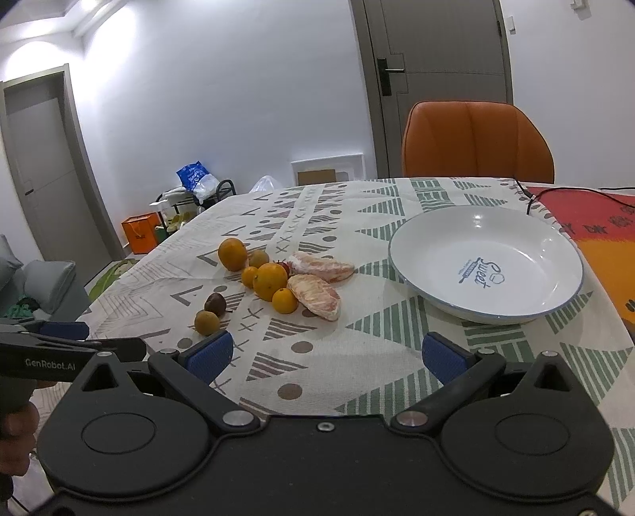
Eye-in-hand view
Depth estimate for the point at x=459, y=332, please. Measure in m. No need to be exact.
Approx. 0.22 metres
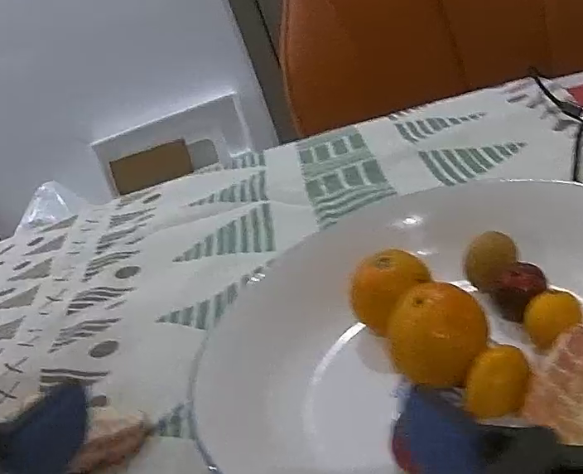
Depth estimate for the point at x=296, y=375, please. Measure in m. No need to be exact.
Approx. 0.25 metres
